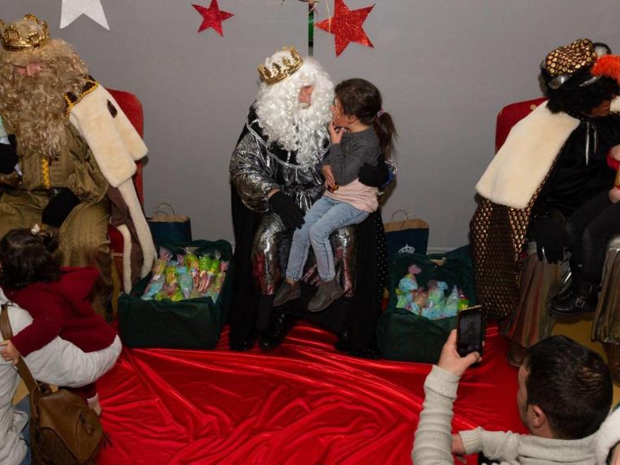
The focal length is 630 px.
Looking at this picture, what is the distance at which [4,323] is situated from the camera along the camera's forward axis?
2.35 metres

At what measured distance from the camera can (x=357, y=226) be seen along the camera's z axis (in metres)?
3.52

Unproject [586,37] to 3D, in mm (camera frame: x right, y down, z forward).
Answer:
(1857, -1309, 4196)

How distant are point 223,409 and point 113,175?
1.48 metres

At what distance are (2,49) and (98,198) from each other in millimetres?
958

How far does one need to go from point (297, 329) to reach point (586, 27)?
275 cm

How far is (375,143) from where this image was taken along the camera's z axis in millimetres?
3383

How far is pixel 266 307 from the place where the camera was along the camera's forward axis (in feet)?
11.7

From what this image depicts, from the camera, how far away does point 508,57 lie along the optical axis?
4237 mm

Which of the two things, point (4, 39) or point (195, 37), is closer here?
point (4, 39)

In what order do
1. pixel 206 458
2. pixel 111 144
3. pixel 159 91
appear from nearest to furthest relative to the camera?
pixel 206 458 < pixel 111 144 < pixel 159 91

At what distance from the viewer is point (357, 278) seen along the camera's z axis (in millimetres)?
3579

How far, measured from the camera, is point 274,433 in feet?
10.4

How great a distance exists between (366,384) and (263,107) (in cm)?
164

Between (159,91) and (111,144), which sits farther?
(159,91)

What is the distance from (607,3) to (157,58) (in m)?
3.01

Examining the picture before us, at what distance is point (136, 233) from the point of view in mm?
3850

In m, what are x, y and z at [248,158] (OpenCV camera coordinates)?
(-0.35, -0.42, 3.53)

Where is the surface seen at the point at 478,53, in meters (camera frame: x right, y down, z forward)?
(1.14, -1.21, 4.24)

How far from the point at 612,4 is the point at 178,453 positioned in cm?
379

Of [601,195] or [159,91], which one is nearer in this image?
[601,195]

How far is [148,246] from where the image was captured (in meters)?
3.92

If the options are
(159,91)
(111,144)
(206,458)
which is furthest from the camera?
(159,91)
